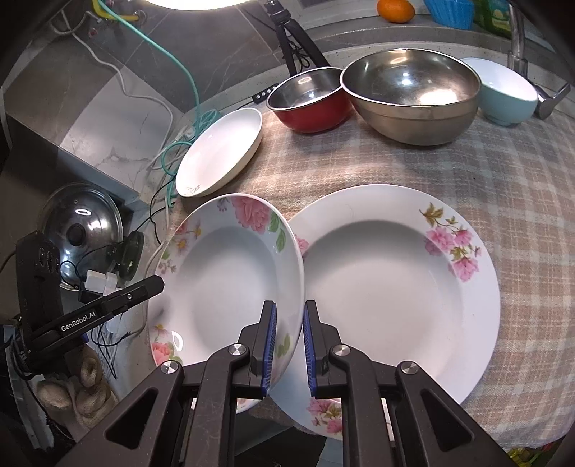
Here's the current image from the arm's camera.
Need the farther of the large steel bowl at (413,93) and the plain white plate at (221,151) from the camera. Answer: It's the plain white plate.
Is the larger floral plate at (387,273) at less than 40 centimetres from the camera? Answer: yes
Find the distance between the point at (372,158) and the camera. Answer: 20.6 centimetres from the camera.
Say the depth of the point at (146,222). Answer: I'd estimate 48.8 centimetres.
